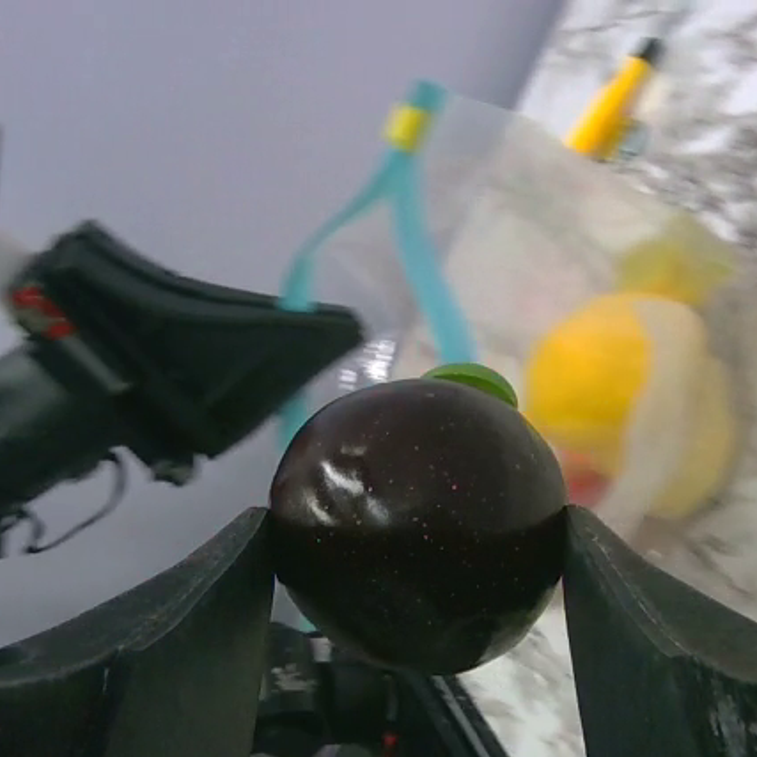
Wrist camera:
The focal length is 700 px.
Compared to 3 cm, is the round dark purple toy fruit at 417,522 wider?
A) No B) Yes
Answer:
B) Yes
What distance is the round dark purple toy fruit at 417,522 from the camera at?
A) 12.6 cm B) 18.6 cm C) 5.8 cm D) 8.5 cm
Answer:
A) 12.6 cm
